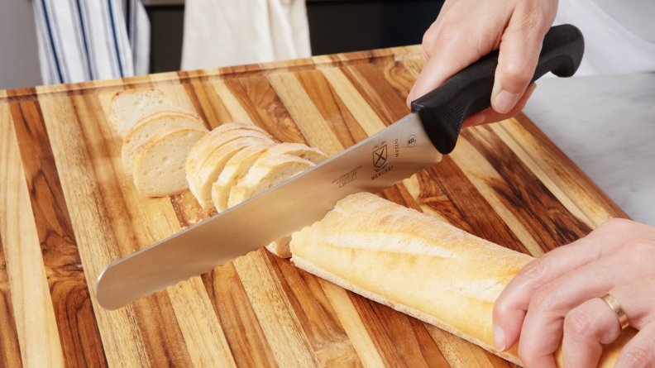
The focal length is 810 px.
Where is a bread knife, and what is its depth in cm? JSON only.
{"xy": [327, 180], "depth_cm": 55.0}
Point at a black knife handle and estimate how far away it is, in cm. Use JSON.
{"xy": [481, 83], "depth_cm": 56.7}
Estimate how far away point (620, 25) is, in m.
0.797
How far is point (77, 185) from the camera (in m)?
0.642
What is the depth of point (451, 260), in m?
0.520
